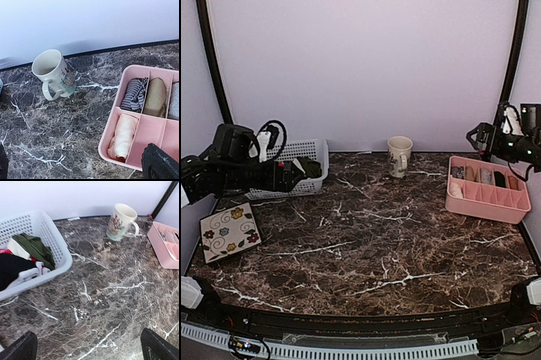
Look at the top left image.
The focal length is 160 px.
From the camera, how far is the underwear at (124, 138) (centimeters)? 32.4 centimeters
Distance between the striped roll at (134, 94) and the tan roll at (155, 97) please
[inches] 2.1 inches
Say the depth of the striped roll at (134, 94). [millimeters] 373 millimeters
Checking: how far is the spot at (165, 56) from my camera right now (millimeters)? 466 millimeters
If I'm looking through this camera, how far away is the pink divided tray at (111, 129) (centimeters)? 34.5 centimeters
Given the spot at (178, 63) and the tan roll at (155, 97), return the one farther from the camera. the spot at (178, 63)
